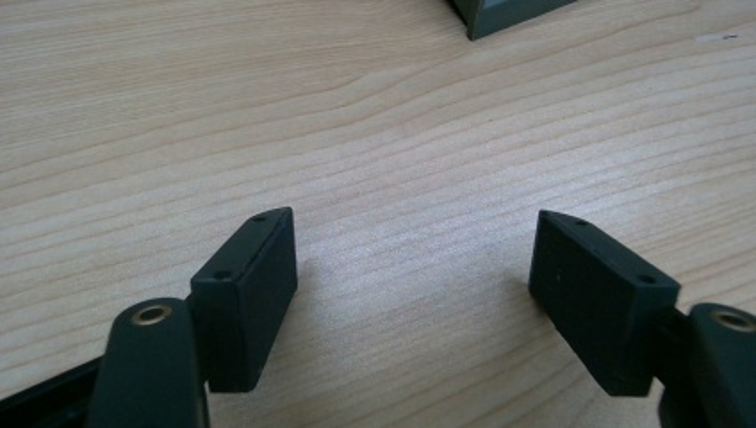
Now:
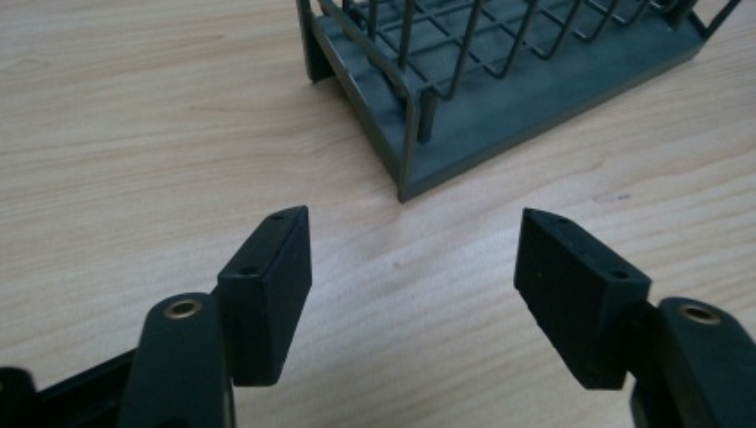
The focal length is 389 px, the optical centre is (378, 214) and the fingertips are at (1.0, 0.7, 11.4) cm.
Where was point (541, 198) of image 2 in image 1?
[628, 38]
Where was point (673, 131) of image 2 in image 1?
out of view
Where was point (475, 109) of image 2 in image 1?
out of view
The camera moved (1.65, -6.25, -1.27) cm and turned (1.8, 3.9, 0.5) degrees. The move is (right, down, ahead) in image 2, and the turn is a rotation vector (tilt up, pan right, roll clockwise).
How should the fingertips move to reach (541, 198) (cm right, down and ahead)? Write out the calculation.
Same point in image 1: (628, 38)
Lens distortion: small
With the camera's turn undone = (628, 38) rotated by (-1.8, -3.9, -0.5) degrees = (588, 57)
Disparity in y = 57 − 198 = -141 px
Pixels from centre = 57 − 214 = -157 px
Depth = (focal length × move down − pixels from centre × move ahead) / disparity = (389 × (-6.25) − (-157) × (-1.27)) / (-141) = (-2431.25 − 199.39) / (-141) = -2630.64 / (-141) = 18.7 cm
Right of the camera = (x − centre x) × depth / focal length = (541 − 378) × 18.7 / 389 = 7.8 cm
Down from the camera = (y − centre y) × depth / focal length = (198 − 214) × 18.7 / 389 = -0.8 cm
Offset = (right, down, depth) − fingertips = (7.8, -0.8, 18.7) − (1.0, 0.7, 11.4) = (6.8, -1.5, 7.3) cm
Between the fingers? no
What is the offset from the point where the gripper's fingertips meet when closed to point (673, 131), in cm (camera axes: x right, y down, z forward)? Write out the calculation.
Same point in image 1: out of view, so can't triangulate
Estimated depth ≈ 21.2 cm
Right of the camera ≈ 16.3 cm
Down from the camera ≈ -4.6 cm
Offset = (right, down, depth) − fingertips = (16.3, -4.6, 21.2) − (1.0, 0.7, 11.4) = (15.3, -5.3, 9.8) cm
Between the fingers? no
